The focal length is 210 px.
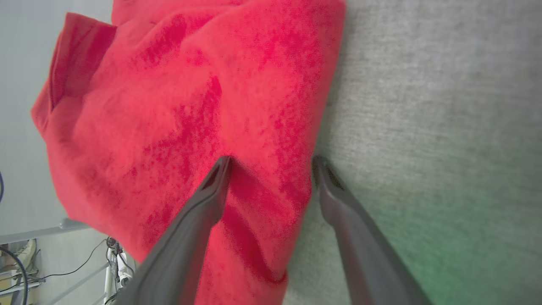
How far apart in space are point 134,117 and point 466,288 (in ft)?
0.630

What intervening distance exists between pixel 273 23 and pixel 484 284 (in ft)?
0.431

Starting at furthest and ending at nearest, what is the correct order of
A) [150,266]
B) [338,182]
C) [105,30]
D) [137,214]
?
[105,30] > [137,214] > [338,182] > [150,266]

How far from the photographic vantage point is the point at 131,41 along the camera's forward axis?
15.5 centimetres

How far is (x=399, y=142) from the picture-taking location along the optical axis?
0.082 meters

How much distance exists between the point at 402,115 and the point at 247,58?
7.4cm

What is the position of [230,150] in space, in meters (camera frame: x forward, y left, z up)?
(0.113, 0.022, 0.000)

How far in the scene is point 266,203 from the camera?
104 mm

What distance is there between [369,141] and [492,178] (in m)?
0.041

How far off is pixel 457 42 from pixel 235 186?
111 mm

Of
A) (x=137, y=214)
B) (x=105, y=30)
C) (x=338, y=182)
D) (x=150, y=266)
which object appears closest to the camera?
(x=150, y=266)

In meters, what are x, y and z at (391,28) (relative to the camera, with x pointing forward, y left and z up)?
(0.082, -0.049, 0.049)

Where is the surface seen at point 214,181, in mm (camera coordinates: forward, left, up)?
(91, 24, -13)

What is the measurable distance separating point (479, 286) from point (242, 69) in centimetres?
13.0

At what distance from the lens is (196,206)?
7.5 centimetres

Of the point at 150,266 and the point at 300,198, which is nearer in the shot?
the point at 150,266

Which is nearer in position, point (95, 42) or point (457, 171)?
point (457, 171)

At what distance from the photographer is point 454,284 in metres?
0.073

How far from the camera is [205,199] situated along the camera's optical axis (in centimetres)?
7.8

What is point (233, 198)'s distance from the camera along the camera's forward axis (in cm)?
11.2

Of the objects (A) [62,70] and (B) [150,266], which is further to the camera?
(A) [62,70]

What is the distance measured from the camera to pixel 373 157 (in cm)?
8.7

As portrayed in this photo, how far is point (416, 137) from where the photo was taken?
3.11 inches
